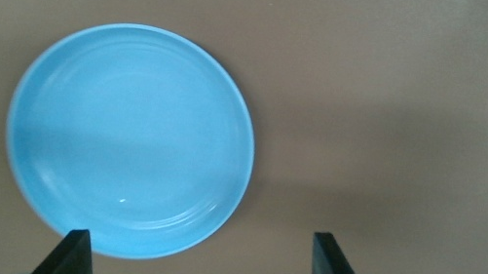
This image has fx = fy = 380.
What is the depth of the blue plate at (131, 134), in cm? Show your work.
Physical size ≈ 20.5 cm
Edge pixels: (7, 141), (253, 141)
Size in the image = 253 - 7 = 246 px
Depth = focal length · physical size / size in the image = 380 · 20.5 / 246 = 31.7 cm
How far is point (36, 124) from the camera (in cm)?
31.6
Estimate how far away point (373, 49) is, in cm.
31.0
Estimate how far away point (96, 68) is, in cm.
30.9
